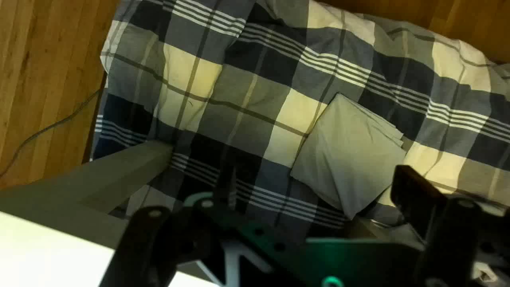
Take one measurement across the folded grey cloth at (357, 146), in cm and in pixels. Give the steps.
Actual span ≈ 19.7 cm
Opposite edges: (322, 198), (378, 116)
Span in pixels = √((378 - 322)² + (198 - 116)²) = 99 px
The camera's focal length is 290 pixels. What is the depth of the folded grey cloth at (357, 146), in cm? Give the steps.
Distance = focal length × actual span / span in pixels = 290 × 19.7 / 99 = 57.7 cm
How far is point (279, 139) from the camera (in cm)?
57.4
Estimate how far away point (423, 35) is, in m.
0.604
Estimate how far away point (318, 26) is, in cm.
56.4
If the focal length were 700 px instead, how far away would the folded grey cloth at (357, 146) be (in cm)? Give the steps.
Distance = focal length × actual span / span in pixels = 700 × 19.7 / 99 = 139.3 cm
